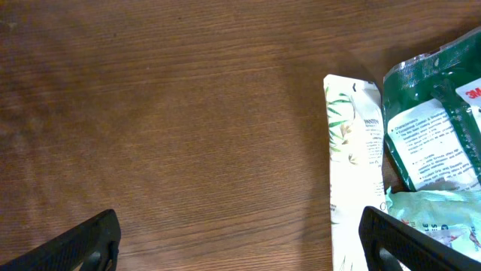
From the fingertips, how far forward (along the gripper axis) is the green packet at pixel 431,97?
14.4 centimeters
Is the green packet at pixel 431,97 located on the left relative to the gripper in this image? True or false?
False
